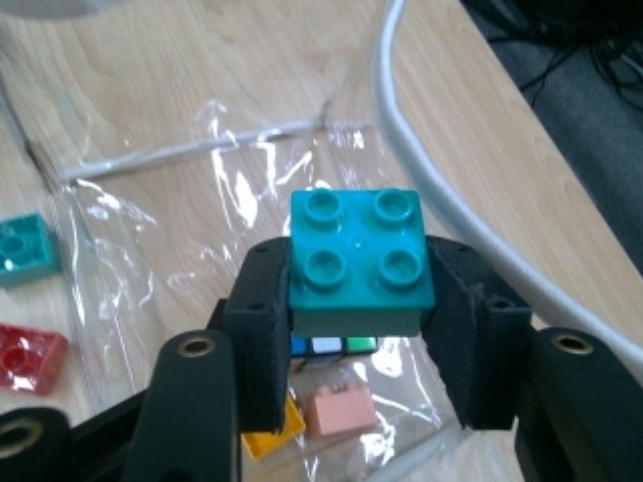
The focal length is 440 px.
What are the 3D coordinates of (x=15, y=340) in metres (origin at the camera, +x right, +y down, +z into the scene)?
(-0.157, 0.051, 0.222)

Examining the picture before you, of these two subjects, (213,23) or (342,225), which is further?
(213,23)

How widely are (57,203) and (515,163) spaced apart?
1.145 ft

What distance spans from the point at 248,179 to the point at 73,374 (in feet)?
0.53

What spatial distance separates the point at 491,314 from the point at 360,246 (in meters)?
0.04

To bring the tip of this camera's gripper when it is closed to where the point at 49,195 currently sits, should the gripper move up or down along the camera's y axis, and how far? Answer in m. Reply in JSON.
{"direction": "up", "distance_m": 0.035}

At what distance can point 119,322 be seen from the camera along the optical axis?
253 millimetres

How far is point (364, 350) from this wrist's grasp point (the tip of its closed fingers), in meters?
0.12

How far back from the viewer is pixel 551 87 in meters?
1.45

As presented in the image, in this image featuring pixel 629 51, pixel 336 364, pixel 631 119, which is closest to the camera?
pixel 336 364

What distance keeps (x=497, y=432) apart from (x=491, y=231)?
0.816 ft

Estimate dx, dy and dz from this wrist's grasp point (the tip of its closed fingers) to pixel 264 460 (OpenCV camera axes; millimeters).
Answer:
(-40, 116, 129)

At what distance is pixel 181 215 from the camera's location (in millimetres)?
287

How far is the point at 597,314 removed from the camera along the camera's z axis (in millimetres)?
334

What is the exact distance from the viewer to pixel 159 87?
323mm

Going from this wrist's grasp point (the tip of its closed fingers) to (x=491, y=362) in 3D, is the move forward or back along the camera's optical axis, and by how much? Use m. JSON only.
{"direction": "back", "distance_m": 0.040}

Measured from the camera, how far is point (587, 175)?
4.323 feet

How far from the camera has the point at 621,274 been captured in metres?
0.35

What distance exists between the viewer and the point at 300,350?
213 millimetres

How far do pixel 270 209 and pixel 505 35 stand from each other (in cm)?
152.9

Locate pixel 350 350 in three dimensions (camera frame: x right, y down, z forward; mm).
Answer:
(15, 55, 220)

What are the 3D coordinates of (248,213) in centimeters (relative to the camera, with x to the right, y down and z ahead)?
(-5.0, -1.8, 29.8)

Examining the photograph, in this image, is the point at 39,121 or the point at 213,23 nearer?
the point at 39,121

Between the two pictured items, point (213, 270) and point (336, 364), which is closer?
point (336, 364)

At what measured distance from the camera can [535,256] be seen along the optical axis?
34.2cm

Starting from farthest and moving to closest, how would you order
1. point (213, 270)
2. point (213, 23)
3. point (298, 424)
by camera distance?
point (213, 23) > point (213, 270) > point (298, 424)

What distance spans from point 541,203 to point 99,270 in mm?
336
